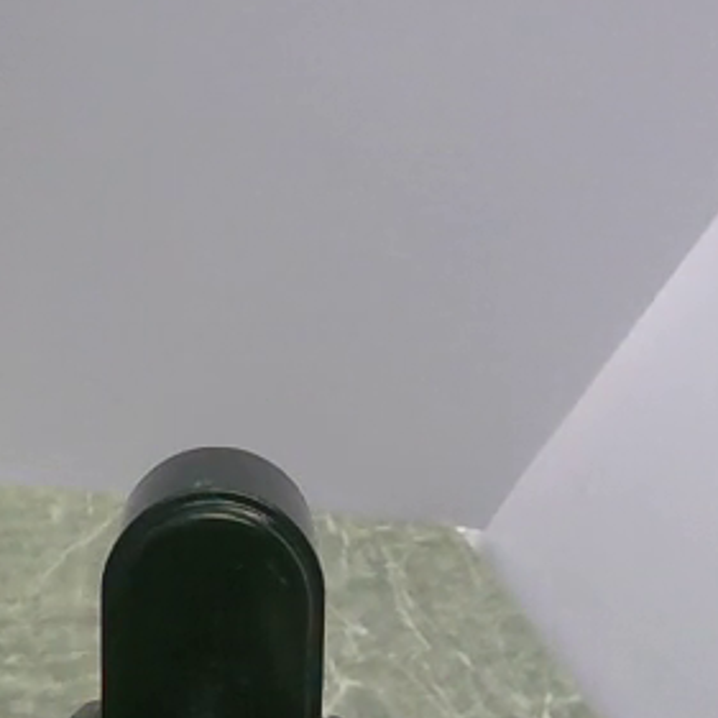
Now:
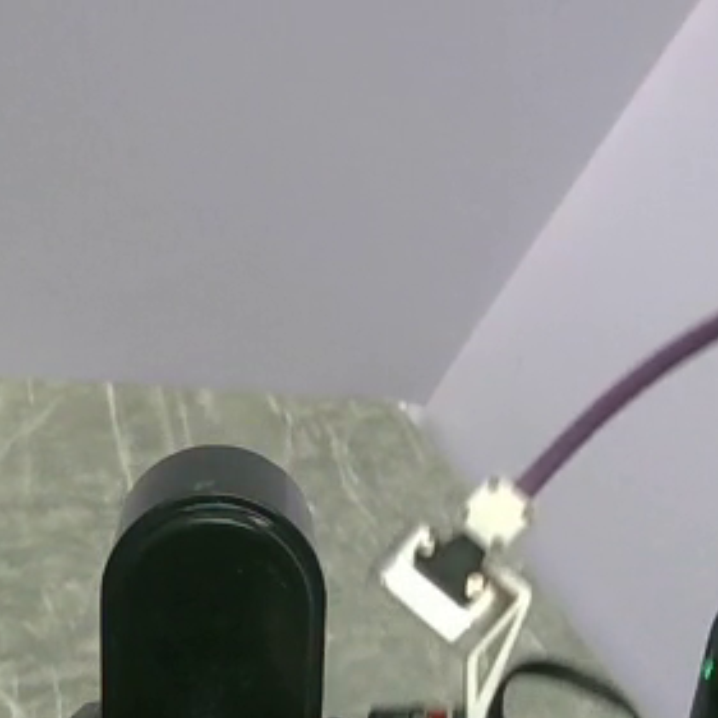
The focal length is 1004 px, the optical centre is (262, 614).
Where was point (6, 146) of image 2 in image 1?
[80, 272]
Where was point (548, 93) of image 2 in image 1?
[614, 233]
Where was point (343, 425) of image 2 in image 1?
[400, 548]
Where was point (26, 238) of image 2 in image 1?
[95, 358]
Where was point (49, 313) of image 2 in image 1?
[113, 429]
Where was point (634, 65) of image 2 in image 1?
[702, 208]
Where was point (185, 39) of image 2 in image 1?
[258, 177]
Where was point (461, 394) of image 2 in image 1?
[520, 521]
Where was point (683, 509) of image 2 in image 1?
out of view
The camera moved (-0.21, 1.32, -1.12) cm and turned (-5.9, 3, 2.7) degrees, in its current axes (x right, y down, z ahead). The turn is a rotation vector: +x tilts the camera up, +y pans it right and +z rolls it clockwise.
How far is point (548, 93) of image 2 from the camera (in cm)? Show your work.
In image 1: (614, 233)
Lens distortion: small
Corrected for the turn = (614, 233) rotated by (5.9, -3, -2.7) degrees = (550, 101)
Parallax in y = 101 - 93 = 8 px, too small to triangulate
Estimated depth ~ 76.9 cm
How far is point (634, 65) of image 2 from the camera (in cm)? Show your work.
In image 1: (702, 208)
Lens distortion: too large to triangulate
Estimated depth ~ 78.5 cm
